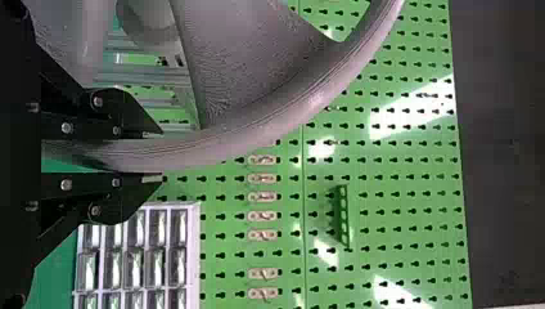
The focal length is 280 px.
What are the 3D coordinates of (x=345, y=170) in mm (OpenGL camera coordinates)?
(199, -38, -777)

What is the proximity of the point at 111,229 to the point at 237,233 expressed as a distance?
0.949 feet

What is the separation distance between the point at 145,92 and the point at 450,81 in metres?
0.898

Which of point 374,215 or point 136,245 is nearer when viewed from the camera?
point 136,245

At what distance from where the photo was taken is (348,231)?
0.691 meters

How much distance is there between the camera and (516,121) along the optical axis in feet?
3.204

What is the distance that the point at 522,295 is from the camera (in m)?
0.907

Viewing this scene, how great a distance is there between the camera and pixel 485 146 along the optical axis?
3.113ft

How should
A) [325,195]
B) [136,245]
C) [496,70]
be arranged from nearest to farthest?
[136,245]
[325,195]
[496,70]

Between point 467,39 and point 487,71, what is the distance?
0.137 meters

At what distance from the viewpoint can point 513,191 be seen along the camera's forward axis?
3.107ft

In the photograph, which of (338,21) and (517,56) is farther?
(517,56)

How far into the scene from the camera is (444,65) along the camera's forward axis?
863 mm

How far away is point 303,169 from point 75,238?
21.06 inches

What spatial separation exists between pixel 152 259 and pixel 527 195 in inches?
47.05

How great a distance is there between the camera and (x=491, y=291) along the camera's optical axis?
891mm

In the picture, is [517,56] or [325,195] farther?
[517,56]

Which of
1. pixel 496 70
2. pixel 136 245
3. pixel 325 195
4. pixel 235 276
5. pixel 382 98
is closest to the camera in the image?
pixel 136 245

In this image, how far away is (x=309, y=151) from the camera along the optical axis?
2.517ft

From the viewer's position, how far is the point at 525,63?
1.006 meters

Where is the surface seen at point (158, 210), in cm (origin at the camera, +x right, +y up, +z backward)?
(-23.4, -10.9, -56.3)

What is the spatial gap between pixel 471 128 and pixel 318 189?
61.9 cm

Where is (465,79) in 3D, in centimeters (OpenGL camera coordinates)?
(67.5, 27.4, -96.5)
